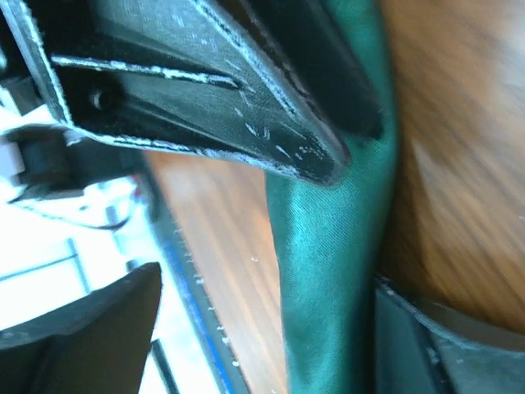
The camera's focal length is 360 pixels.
What is the distance that the fingertips are from the green cloth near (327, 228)? Use a full sentence.
The green cloth lies roughly 1.7 inches from the fingertips.

